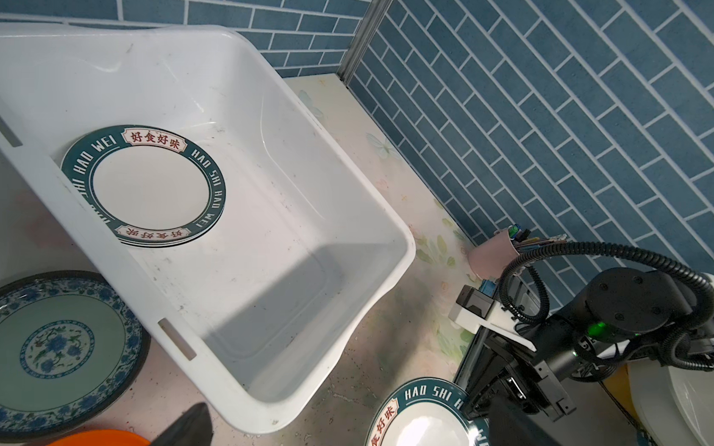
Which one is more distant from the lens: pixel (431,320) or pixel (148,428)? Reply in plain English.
For pixel (431,320) versus pixel (148,428), the deeper object is pixel (431,320).
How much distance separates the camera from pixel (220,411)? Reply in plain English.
By my estimate, pixel (220,411) is 19.9 cm from the camera.
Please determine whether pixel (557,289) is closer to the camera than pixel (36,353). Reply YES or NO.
NO
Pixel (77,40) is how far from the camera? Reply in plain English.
In camera coordinates, pixel (77,40) has a depth of 30.3 cm.
